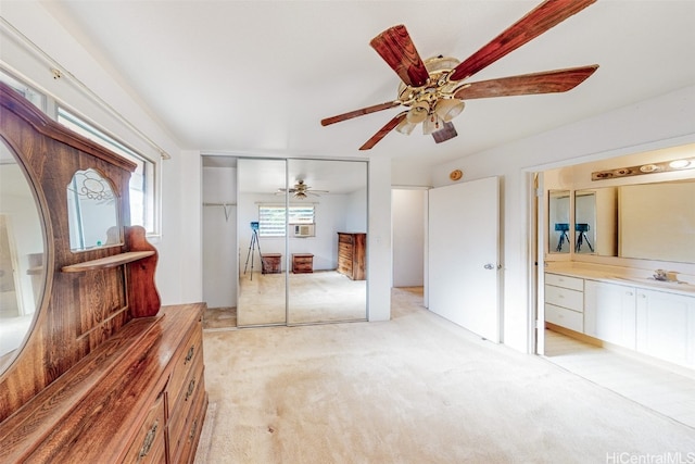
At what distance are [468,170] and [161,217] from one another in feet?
12.2

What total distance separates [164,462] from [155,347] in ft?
1.47

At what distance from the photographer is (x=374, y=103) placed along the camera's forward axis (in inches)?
85.9

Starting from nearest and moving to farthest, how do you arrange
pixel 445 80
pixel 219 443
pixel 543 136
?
1. pixel 445 80
2. pixel 219 443
3. pixel 543 136

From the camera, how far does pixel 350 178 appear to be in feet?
13.8

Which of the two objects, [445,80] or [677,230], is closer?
[445,80]

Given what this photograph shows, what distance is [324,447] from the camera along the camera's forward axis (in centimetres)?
174

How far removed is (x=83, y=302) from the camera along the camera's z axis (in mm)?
1156

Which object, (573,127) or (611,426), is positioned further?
(573,127)

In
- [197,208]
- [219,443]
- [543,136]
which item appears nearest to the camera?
[219,443]

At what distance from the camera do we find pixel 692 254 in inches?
110

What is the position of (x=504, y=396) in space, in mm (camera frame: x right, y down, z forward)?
(1237, 1292, 2260)

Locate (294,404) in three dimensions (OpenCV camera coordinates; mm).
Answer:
(-392, 1287, 2137)

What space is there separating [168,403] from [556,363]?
3281 millimetres

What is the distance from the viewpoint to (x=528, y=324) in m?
3.05

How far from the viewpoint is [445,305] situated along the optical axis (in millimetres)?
4172

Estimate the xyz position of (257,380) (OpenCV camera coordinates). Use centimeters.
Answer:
(-77, 127, 246)

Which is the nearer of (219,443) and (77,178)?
(77,178)

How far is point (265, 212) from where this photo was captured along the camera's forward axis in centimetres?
400

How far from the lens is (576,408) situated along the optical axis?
211 cm

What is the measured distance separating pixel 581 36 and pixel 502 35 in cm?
75

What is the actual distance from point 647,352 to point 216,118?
4572 mm

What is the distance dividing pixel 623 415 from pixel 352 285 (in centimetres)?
302
